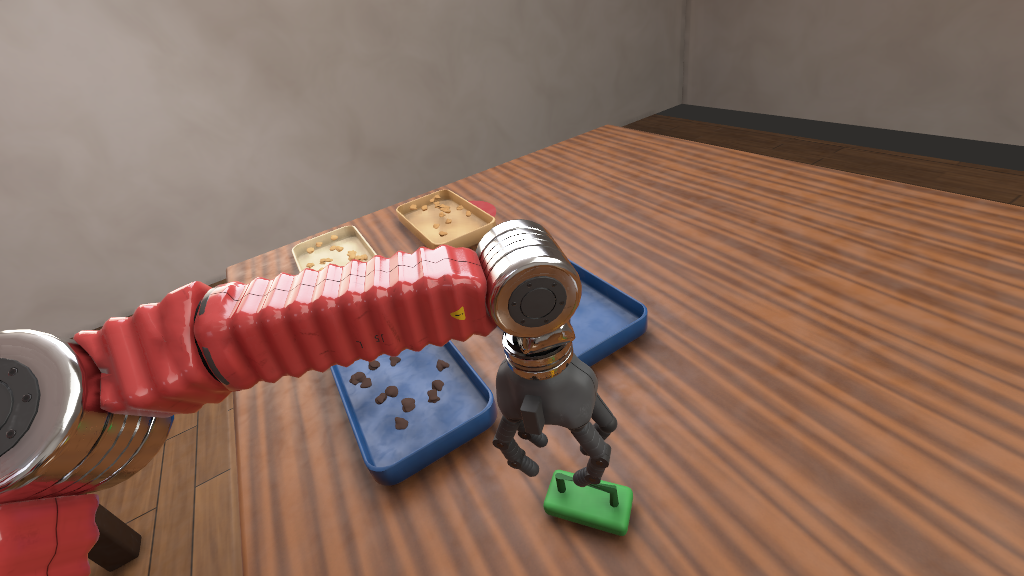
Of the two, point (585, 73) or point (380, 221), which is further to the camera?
point (585, 73)

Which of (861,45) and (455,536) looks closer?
(455,536)

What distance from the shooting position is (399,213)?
56.16 inches

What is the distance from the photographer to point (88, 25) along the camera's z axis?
231.7 centimetres

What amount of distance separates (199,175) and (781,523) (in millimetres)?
3425

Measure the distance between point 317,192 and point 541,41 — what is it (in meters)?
2.17

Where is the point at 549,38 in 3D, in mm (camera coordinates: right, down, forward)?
(311, -2072, 3658)

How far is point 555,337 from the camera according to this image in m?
0.34

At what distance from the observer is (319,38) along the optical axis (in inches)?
112.33

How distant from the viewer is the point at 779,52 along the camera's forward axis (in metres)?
3.70

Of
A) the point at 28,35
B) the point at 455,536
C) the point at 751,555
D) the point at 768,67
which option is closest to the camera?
the point at 751,555

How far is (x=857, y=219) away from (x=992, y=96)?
2.99m

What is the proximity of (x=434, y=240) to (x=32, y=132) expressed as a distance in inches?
105.45

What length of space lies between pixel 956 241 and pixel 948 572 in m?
0.74

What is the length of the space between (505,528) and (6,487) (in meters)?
0.49

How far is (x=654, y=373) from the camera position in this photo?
2.490 feet

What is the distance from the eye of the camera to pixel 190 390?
11.12 inches

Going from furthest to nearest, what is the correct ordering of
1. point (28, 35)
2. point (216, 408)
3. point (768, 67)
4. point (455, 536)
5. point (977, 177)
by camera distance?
point (768, 67), point (977, 177), point (28, 35), point (216, 408), point (455, 536)

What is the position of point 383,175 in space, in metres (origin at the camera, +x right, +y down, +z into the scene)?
(-1.000, -0.875, 3.428)

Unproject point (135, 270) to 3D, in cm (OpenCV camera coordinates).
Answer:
(-244.8, -11.4, 286.5)

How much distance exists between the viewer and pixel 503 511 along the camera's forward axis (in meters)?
0.61

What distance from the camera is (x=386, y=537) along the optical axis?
1.985ft

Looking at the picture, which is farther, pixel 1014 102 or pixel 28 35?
pixel 1014 102
